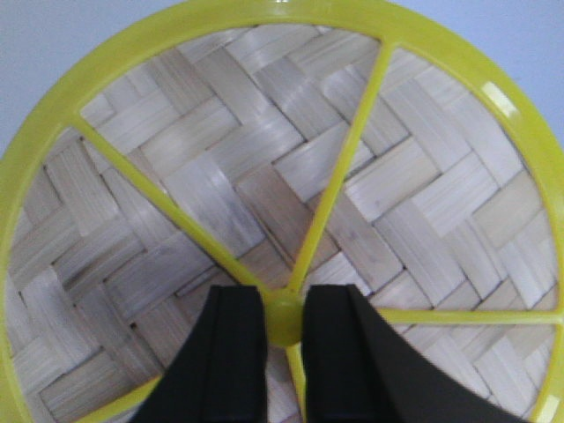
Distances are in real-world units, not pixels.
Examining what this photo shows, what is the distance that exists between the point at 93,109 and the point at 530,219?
6.68 inches

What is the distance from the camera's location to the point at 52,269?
0.15 m

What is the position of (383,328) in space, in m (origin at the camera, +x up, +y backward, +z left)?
(-0.027, -0.091, -0.022)

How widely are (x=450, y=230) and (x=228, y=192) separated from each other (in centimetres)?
8.3

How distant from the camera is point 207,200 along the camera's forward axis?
15.5 cm

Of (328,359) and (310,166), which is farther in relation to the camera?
(310,166)

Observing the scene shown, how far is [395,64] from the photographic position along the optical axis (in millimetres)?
174

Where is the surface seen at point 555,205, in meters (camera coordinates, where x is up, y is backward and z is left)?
(-0.002, -0.167, -0.105)

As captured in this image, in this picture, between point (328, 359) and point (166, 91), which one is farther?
point (166, 91)

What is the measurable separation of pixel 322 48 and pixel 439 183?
0.230ft

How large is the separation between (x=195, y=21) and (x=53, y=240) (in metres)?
0.10

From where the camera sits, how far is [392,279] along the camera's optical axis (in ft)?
0.52

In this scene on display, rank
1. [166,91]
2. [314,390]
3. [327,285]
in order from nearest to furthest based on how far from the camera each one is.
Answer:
[314,390] < [327,285] < [166,91]

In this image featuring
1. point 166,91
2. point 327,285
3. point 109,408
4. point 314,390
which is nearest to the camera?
point 314,390

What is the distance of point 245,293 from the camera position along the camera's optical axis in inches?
4.30

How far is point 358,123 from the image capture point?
0.547ft

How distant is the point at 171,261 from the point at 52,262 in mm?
42

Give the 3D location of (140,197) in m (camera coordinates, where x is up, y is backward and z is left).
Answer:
(0.001, -0.155, 0.049)

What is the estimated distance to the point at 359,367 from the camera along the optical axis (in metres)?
0.09

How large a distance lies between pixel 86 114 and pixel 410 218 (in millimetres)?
126

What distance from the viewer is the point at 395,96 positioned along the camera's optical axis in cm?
17.2

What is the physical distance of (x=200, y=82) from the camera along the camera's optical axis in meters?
0.17

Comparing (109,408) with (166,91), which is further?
(166,91)
